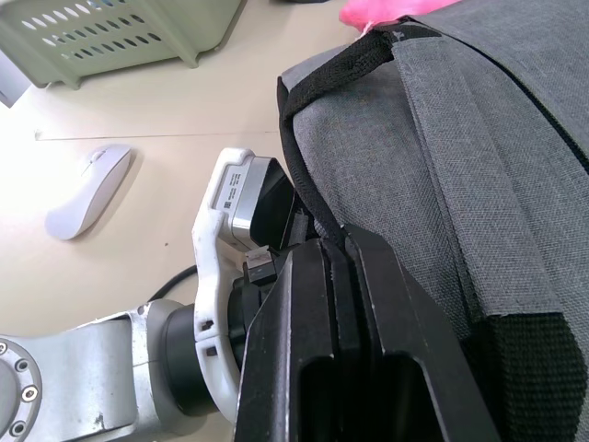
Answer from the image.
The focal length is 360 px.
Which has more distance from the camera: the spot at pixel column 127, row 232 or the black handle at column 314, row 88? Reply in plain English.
It's the spot at pixel column 127, row 232.
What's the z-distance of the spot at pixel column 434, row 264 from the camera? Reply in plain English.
Estimated at 97 millimeters.
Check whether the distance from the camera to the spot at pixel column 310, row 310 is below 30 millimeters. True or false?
False
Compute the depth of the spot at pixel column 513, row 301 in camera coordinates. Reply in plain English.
That's 80 millimeters.
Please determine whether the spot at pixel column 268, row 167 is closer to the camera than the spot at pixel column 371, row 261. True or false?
False
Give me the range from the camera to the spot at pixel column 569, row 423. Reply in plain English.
Somewhere near 74 millimeters.
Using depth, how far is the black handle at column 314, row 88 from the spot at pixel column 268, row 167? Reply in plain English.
~44 millimeters
